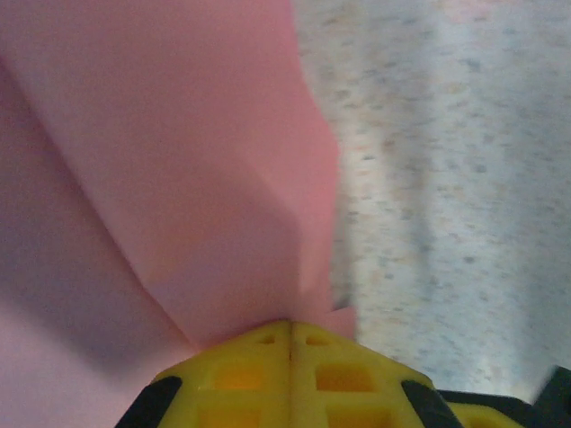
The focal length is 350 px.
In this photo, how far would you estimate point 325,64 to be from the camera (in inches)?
3.62

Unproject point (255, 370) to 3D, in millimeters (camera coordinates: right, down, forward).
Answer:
(-6, 32, 72)

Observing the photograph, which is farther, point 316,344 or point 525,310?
point 525,310

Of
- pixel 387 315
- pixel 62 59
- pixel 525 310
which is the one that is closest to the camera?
pixel 62 59

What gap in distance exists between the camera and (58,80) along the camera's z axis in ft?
0.201

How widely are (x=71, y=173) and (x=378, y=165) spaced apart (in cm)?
8.1

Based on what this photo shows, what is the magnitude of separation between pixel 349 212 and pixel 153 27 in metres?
0.068

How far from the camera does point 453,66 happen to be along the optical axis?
12.0 centimetres

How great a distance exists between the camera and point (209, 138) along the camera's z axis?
0.076 m

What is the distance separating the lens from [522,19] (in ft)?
0.453

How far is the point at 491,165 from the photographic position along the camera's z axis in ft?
0.463

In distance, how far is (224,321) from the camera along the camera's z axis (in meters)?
0.084

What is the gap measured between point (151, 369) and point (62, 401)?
1.7 centimetres

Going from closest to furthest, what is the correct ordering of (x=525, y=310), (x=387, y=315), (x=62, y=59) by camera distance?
(x=62, y=59) → (x=387, y=315) → (x=525, y=310)

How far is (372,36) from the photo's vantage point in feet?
0.325

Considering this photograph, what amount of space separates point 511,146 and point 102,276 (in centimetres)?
15.9

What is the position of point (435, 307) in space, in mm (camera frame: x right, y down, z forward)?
(58, 36, 135)

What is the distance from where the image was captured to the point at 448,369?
14.6 centimetres

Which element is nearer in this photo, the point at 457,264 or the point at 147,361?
the point at 147,361

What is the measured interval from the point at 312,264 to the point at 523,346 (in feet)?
0.516

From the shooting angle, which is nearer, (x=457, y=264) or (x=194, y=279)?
(x=194, y=279)

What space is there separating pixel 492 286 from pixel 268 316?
11.7 cm

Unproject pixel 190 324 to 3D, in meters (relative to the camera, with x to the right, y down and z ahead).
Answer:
(-0.022, 0.025, 0.079)
